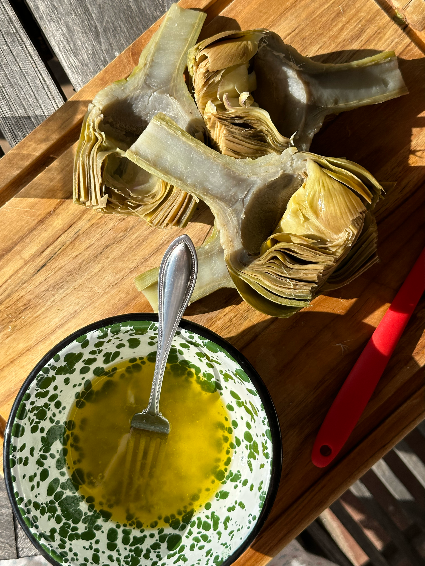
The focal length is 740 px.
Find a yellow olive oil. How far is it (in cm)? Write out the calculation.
Pixel: (180, 446)
Edges: (66, 455), (231, 433)
Size in the image = sqrt((231 - 66)^2 + (455 - 433)^2) = 166 px
Real size: about 10.1 cm
Depth = focal length * real size / size in the image = 740 * 10.1 / 166 = 45.0 cm
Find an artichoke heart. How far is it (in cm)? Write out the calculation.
Pixel: (273, 213)
Edges: (137, 141), (368, 265)
Size in the image = sqrt((368 - 137)^2 + (265 - 141)^2) = 262 px
Real size: about 15.0 cm
Depth = focal length * real size / size in the image = 740 * 15.0 / 262 = 42.4 cm
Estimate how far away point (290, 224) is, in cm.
42.2
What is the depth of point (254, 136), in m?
0.438
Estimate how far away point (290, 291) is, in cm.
41.7
